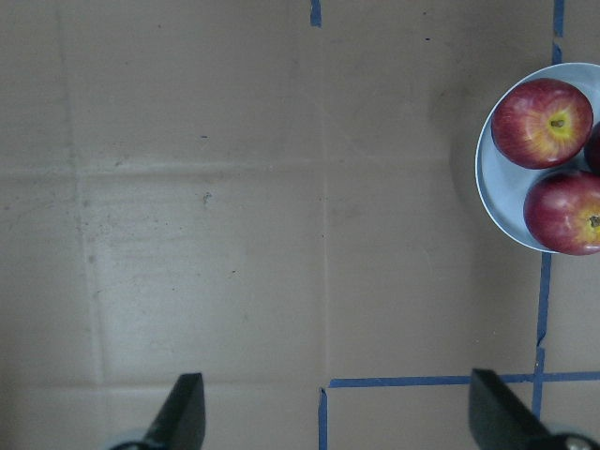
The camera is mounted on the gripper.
Operator: Before I do anything, I need to know how wide the smooth round apple at (542, 121) is.
1) 8 cm
2) 13 cm
Robot: 1)
Operator: What's the camera's distance to the smooth round apple at (542, 121)?
1) 75 cm
2) 18 cm
3) 36 cm
Robot: 3)
